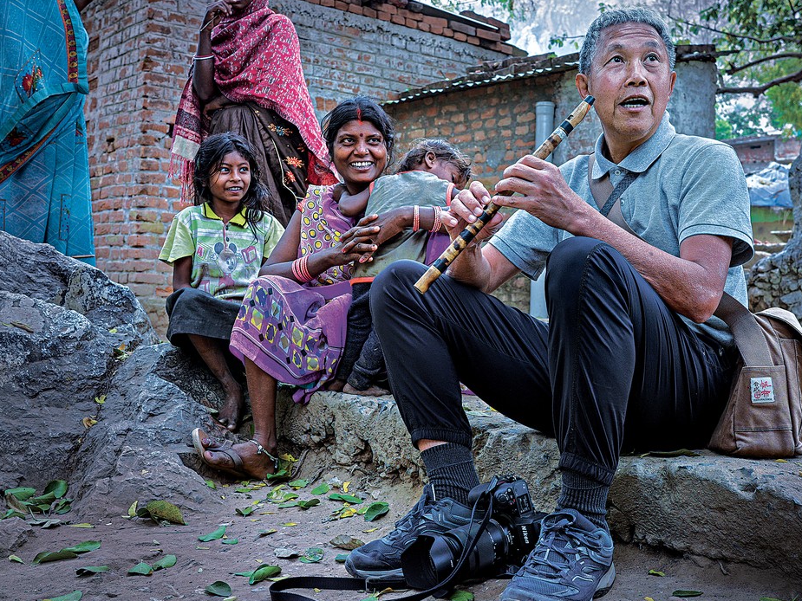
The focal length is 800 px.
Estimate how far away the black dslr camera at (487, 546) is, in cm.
172.0
